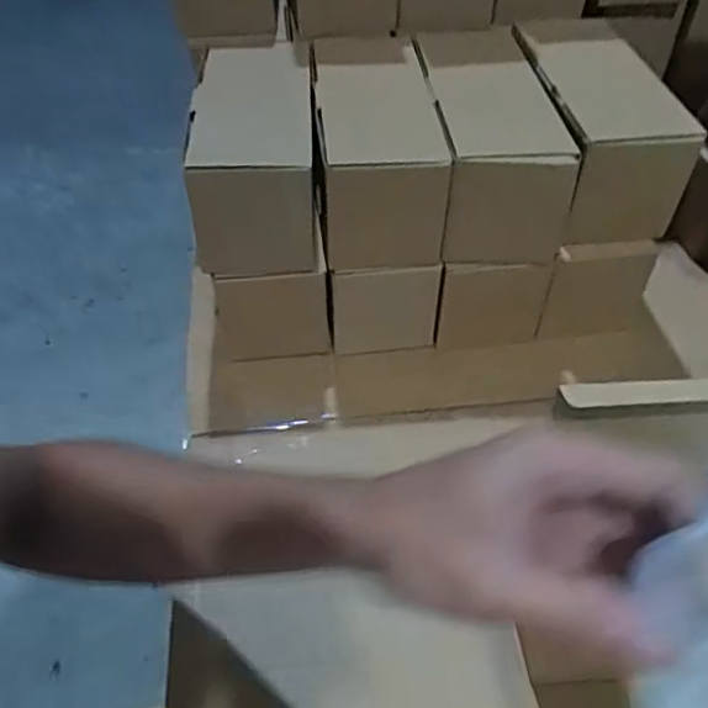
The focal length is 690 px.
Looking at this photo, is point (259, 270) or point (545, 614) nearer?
point (545, 614)

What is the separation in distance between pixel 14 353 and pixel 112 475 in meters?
1.581

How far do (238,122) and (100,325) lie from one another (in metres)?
1.262

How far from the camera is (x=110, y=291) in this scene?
1.782m

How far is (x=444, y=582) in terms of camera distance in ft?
0.800

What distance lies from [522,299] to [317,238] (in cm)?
19.8

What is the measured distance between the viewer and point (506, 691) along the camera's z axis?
409 mm

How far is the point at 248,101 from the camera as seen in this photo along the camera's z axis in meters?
0.630

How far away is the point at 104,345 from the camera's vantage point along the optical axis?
67.25 inches

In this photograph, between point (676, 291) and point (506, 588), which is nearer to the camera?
point (506, 588)

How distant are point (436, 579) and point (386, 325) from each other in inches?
14.62

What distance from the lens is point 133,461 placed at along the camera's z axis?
0.376 metres

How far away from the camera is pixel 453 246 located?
554 millimetres

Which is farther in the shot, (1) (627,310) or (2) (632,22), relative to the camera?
(2) (632,22)

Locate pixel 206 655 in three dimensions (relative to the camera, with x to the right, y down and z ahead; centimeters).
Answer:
(-9.1, 18.7, 42.5)

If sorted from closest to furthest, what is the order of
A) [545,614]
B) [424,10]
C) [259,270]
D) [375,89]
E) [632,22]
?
1. [545,614]
2. [259,270]
3. [375,89]
4. [632,22]
5. [424,10]

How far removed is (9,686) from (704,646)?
49.1cm

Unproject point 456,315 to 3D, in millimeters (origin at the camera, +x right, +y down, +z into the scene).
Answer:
(91, -34, 604)

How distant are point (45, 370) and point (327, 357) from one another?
135.5 cm

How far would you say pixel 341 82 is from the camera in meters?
0.610

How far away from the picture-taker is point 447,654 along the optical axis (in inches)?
16.67

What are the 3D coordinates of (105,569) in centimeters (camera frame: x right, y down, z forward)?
(-13.6, 11.8, 37.6)

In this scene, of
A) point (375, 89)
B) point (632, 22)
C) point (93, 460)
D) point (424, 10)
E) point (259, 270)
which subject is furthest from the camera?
point (424, 10)
